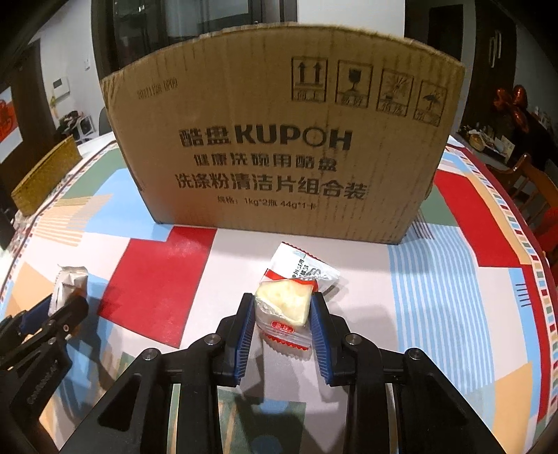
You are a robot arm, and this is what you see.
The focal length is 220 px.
> Give the pixel coordinates of the tall open cardboard box.
column 279, row 140
